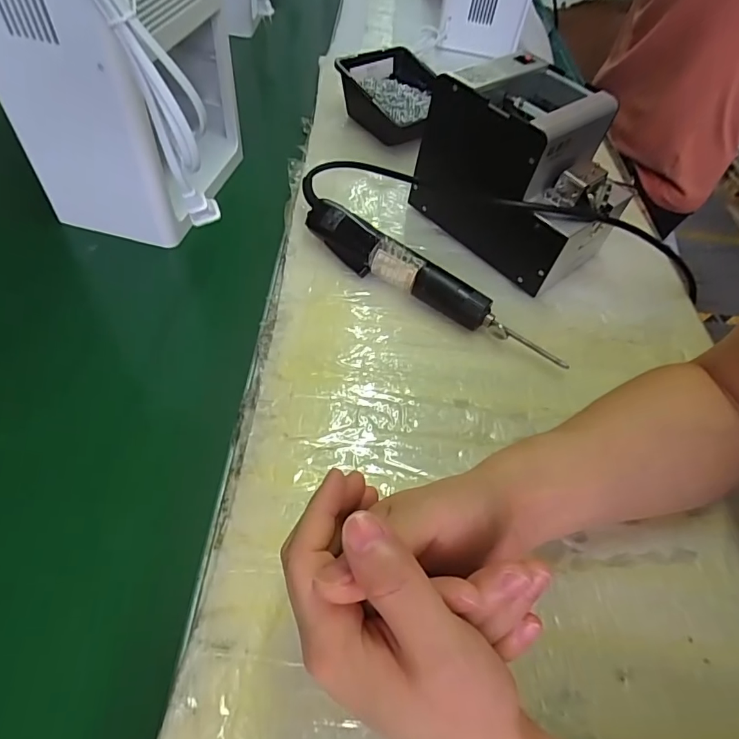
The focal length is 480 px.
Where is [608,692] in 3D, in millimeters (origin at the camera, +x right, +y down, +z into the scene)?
(141, 191, 286)

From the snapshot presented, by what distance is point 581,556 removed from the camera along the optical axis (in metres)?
0.334

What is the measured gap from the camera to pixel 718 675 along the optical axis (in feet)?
0.979

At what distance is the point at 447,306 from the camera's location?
0.434 metres

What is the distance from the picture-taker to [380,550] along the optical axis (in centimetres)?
18.4

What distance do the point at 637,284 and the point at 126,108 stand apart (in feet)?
1.691

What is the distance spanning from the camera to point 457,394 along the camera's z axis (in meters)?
0.403

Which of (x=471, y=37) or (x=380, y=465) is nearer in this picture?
(x=380, y=465)

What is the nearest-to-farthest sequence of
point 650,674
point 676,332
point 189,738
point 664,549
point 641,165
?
point 189,738
point 650,674
point 664,549
point 676,332
point 641,165

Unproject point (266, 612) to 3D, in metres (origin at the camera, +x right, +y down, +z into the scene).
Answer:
(-0.062, 0.146, 0.291)

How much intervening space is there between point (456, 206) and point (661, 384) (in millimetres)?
266

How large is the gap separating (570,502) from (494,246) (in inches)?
11.12

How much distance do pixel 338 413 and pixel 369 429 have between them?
0.090 feet

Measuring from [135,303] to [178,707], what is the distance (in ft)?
1.562

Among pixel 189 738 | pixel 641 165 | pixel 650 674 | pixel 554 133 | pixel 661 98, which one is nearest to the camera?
pixel 189 738

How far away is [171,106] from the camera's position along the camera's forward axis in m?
0.335

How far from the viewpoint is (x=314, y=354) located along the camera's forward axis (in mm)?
411

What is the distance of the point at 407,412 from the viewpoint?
38.6 centimetres

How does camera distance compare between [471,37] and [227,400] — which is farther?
[471,37]

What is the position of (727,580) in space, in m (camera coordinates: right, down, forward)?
(0.248, 0.147, 0.336)

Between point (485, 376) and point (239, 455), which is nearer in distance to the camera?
point (239, 455)

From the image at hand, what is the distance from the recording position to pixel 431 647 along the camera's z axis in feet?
0.556

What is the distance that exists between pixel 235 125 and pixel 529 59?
1.105 feet
